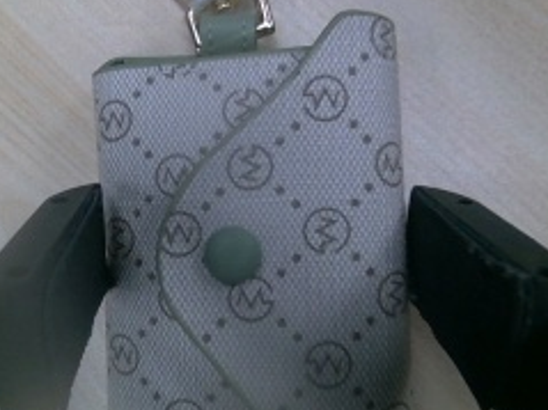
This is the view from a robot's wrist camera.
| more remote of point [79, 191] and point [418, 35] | point [418, 35] |
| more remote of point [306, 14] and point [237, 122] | point [306, 14] |
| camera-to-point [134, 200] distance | 0.098 m |
